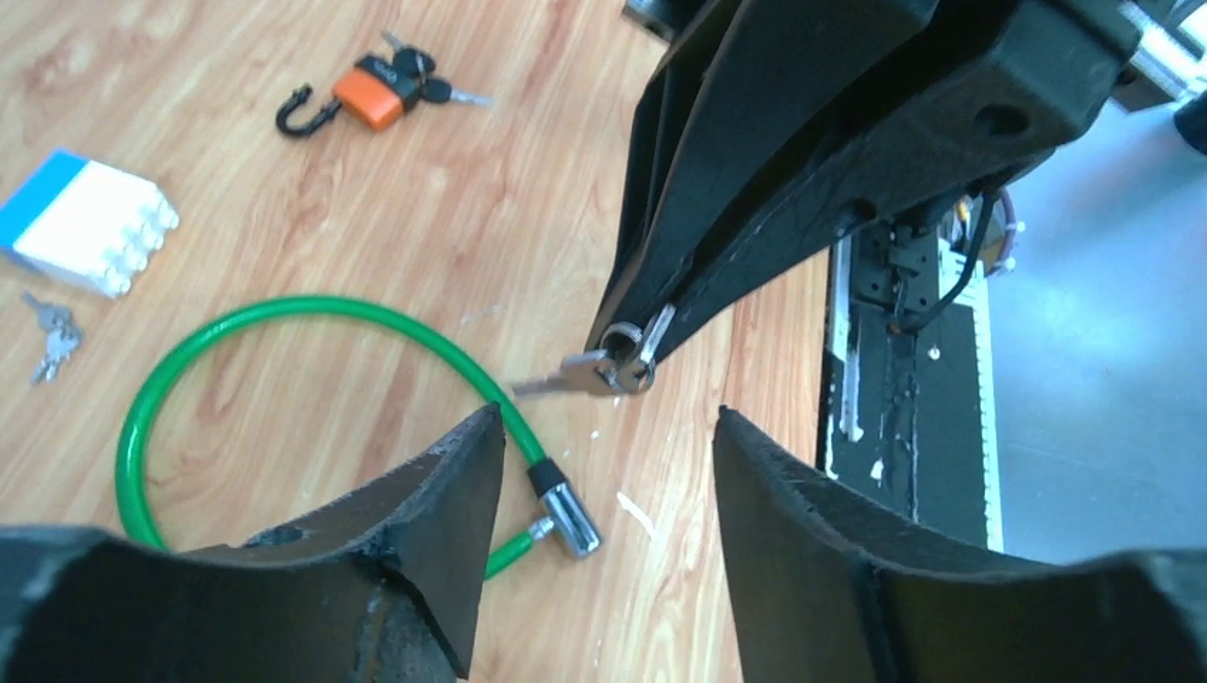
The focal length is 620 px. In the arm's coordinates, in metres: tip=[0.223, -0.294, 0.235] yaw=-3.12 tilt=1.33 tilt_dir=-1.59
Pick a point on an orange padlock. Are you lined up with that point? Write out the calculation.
Orange padlock: pixel (373, 97)
Spot straight below the gripper: (554, 542)
Gap right in the image ≈ -0.139 m
Gap up in the image ≈ 0.287 m
Image right, in the arm's axes = (cos(yaw), sin(yaw)) = (cos(-3.12), sin(-3.12)) = (-1.000, -0.022)
Image up, in the arm's axes = (-sin(yaw), cos(yaw)) = (0.022, -1.000)
Move = gap right * image right + gap up * image up = -0.139 * (-1.000, -0.022) + 0.287 * (0.022, -1.000) = (0.145, -0.284) m
Goal = tip + move = (0.223, -0.294) + (0.145, -0.284) = (0.368, -0.578) m
Distance to move = sqrt(0.145^2 + (-0.284)^2) = 0.319 m
Lined up (within 0.02 m)? 0.319 >= 0.02, so no
